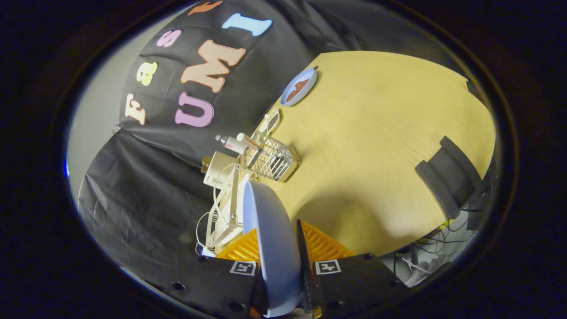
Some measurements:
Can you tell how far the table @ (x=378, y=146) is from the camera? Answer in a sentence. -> Seen from the camera, the table @ (x=378, y=146) lies at a depth of 17.8 centimeters.
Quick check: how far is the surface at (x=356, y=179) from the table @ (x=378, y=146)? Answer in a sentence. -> The surface at (x=356, y=179) and the table @ (x=378, y=146) sit about 6.3 centimeters from each other.
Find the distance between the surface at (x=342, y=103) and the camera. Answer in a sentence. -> The camera's distance to the surface at (x=342, y=103) comes out to 28.9 centimeters.
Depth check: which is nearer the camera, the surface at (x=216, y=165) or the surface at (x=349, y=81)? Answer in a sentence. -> In this photo, of the surface at (x=216, y=165) and the surface at (x=349, y=81), the one closer to the camera is the surface at (x=349, y=81).
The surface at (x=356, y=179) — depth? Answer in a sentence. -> From the look of it, the surface at (x=356, y=179) is 18.8 centimeters from the camera.
